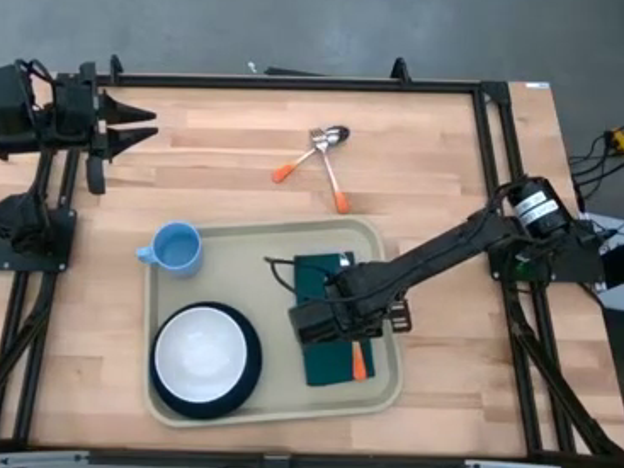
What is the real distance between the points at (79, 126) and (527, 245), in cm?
58.2
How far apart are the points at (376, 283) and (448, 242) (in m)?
0.107
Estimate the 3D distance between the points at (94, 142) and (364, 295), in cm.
41.0
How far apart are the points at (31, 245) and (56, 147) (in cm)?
31.4
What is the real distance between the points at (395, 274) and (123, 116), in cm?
42.9
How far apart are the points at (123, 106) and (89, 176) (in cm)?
11.9
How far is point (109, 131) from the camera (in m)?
0.715
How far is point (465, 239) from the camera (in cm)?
67.4
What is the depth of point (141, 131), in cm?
74.3
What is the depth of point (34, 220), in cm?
91.5
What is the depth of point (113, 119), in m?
0.765
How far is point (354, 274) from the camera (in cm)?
73.1
